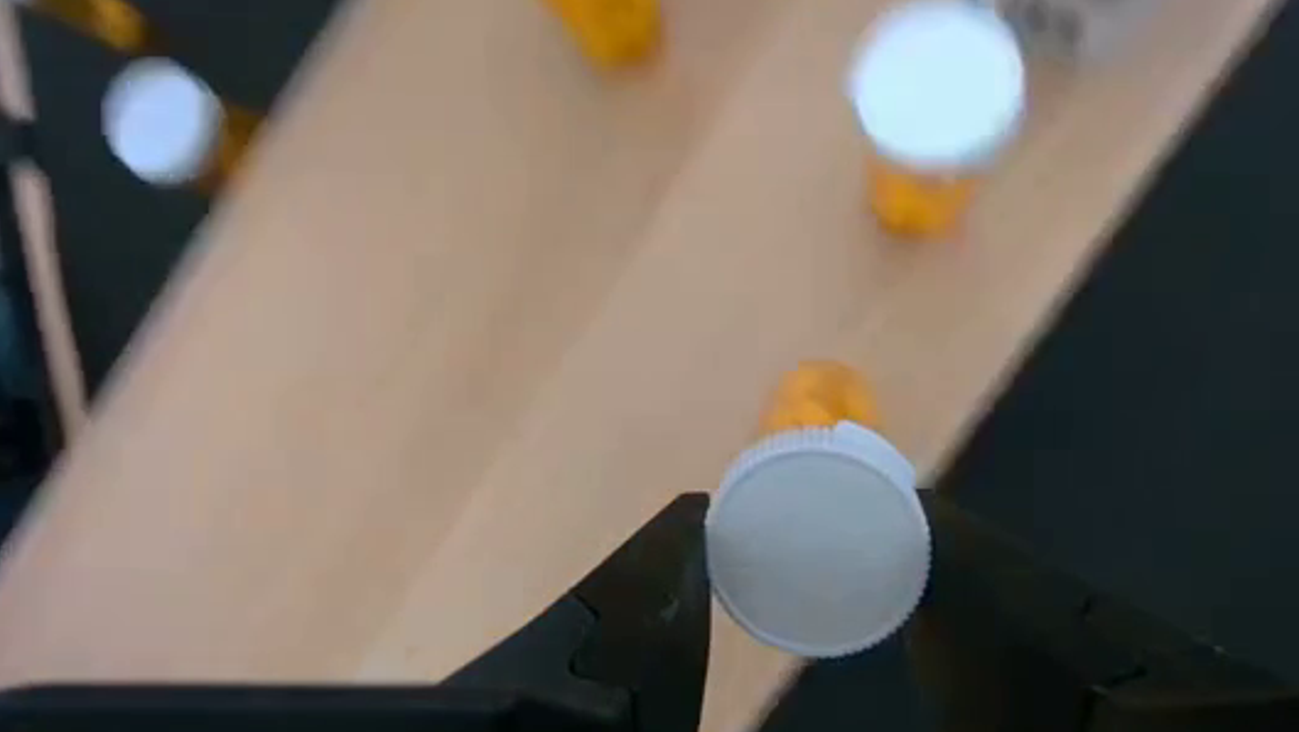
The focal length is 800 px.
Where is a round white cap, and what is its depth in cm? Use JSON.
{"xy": [160, 101], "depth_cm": 31.9}
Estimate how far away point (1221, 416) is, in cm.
29.9
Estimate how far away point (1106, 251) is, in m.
0.310
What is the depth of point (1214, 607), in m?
0.296
